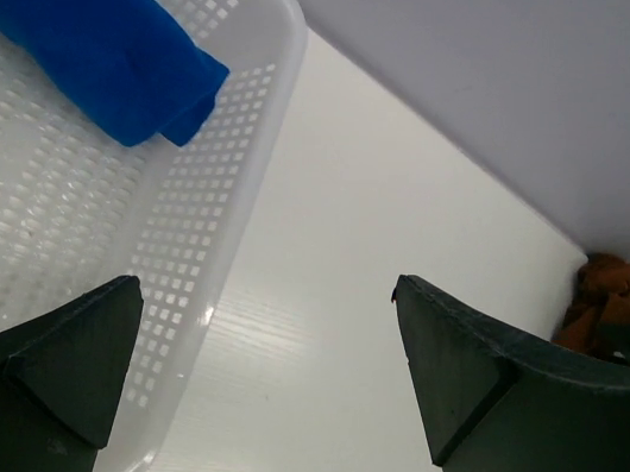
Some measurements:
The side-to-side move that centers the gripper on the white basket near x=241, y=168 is 2.3 centimeters left.
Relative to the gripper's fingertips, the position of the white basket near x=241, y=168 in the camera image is higher.
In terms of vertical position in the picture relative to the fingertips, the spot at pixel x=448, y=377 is further down.
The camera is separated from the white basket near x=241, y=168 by 31.1 centimeters.
